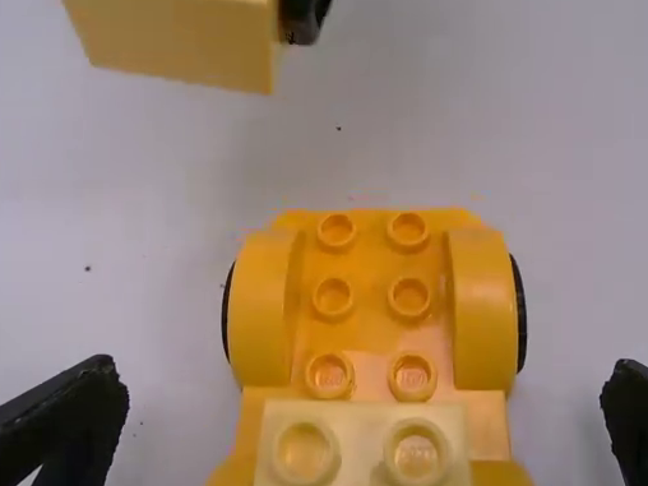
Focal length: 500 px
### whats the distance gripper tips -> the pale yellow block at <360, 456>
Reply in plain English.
Straight-line range from the fingertips to the pale yellow block at <360, 456>: 24 mm.

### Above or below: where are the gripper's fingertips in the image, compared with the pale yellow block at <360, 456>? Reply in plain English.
In the image, the gripper's fingertips are above the pale yellow block at <360, 456>.

